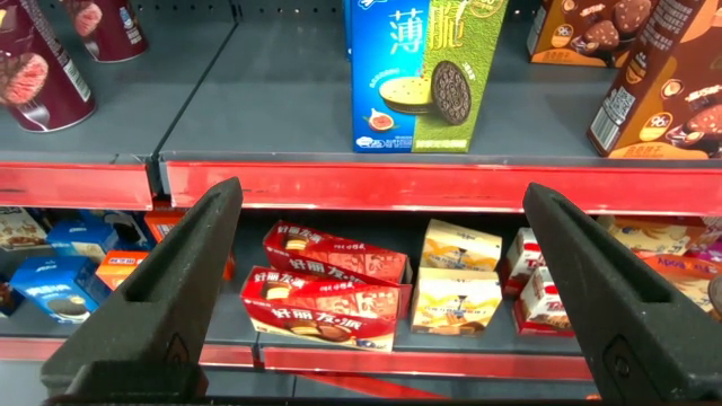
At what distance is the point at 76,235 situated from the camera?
599 millimetres

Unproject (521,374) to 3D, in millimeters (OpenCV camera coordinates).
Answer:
(277, 296, 620)

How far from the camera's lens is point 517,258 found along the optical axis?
1.959ft

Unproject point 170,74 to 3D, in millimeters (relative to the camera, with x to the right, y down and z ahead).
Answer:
(-206, -139, 407)

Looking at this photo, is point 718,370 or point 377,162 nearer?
point 718,370

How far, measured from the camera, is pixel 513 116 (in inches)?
13.49

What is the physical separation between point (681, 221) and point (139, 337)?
2.316ft

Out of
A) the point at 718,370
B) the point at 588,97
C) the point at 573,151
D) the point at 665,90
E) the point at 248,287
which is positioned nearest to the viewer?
the point at 718,370

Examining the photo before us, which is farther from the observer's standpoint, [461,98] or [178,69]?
[178,69]

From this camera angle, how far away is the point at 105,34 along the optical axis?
402mm

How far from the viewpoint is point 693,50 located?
233 mm

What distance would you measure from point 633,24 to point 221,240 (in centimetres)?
45.6

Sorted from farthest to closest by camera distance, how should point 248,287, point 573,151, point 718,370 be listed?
point 248,287 > point 573,151 > point 718,370

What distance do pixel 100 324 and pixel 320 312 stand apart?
49.3 cm

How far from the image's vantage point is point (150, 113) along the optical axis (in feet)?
1.171

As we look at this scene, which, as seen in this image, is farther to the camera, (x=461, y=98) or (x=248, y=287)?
(x=248, y=287)

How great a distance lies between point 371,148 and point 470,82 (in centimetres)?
8.9

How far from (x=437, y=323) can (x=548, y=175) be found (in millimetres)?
351

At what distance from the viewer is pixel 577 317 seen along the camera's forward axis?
3.67 inches

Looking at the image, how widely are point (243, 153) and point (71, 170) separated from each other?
0.470ft

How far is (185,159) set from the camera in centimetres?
31.4

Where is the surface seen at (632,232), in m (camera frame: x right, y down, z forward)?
(0.407, 0.048, 0.544)

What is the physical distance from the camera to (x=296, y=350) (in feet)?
1.974
